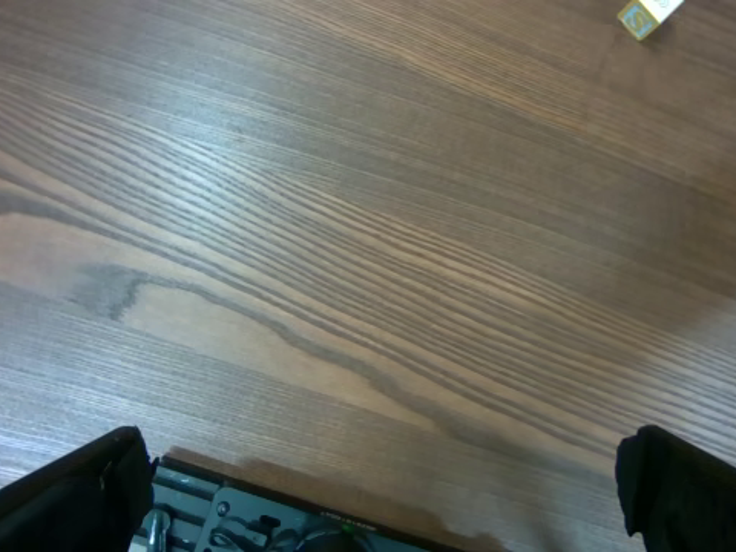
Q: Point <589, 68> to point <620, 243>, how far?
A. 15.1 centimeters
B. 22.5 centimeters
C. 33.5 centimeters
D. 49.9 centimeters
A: A
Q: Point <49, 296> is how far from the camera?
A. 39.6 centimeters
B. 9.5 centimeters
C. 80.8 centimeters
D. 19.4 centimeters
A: A
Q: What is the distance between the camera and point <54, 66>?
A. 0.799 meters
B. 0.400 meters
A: B
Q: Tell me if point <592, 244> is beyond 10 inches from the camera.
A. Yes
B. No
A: A
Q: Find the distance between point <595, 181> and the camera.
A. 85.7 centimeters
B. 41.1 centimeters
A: B
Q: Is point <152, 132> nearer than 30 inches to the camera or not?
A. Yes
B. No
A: A
